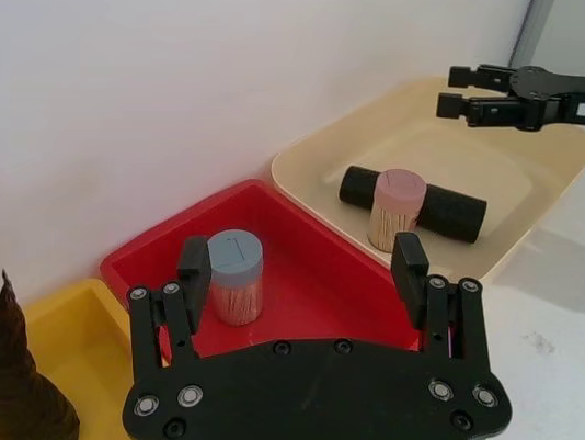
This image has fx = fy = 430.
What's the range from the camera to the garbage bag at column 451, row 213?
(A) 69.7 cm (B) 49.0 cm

B

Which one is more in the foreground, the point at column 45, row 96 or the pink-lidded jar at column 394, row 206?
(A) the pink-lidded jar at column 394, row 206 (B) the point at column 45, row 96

B

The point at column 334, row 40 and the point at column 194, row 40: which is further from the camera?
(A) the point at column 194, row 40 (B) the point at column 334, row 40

B

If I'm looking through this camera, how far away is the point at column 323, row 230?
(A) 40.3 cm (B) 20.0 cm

A

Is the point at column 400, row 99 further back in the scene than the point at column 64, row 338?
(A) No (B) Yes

B

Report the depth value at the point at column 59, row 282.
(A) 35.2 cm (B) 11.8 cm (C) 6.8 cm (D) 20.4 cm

A

